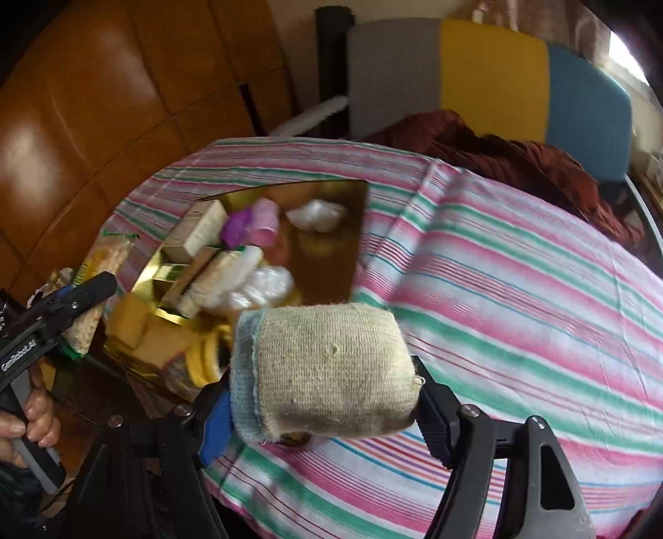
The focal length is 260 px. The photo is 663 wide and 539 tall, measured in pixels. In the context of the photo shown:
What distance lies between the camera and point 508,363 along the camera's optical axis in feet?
0.57

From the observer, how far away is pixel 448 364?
18.8 centimetres

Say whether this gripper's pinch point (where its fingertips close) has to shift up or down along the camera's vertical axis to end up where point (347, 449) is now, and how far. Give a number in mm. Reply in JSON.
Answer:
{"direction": "down", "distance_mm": 84}

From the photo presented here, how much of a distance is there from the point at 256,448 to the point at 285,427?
13.2 centimetres

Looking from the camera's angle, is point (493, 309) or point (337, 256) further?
point (337, 256)

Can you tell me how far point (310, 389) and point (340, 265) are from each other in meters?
0.20

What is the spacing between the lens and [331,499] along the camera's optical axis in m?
0.14

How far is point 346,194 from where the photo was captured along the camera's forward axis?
0.29 metres

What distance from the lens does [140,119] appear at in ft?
1.90

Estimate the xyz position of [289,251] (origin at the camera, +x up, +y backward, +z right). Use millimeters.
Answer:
(45, -298, -43)

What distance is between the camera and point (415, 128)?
17.45 inches

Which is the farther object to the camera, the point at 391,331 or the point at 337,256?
the point at 337,256

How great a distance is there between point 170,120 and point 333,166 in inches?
31.68

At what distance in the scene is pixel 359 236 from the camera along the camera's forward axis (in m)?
0.22

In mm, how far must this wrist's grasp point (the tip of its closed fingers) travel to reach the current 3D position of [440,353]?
117

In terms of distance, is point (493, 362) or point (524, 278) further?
point (524, 278)

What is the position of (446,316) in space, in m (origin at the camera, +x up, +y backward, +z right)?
(-0.025, -0.212, 0.109)

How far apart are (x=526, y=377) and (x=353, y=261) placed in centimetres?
21.1

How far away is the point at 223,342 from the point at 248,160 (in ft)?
1.56

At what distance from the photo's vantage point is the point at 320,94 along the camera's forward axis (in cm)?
90.9

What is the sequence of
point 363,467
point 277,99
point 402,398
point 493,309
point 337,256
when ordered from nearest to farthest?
point 402,398, point 363,467, point 493,309, point 337,256, point 277,99

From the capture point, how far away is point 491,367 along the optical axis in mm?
177

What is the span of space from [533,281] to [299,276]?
26.4cm

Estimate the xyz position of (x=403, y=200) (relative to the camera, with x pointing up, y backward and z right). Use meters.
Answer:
(0.119, -0.315, 0.105)

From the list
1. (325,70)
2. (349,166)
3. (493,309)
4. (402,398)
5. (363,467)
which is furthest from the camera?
(325,70)

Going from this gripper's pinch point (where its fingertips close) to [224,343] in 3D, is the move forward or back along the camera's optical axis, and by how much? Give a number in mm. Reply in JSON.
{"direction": "forward", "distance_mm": 60}

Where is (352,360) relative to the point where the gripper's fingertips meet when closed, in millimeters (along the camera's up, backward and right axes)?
(13, 46, 8)
